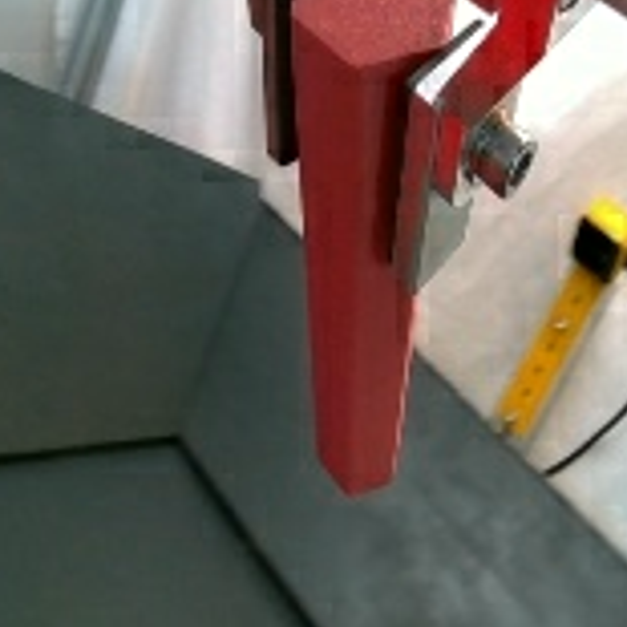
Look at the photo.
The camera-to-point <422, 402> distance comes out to 563 mm.
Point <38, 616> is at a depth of 362 mm.
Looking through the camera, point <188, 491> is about 526 mm away.
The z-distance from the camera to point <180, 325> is 572 mm.
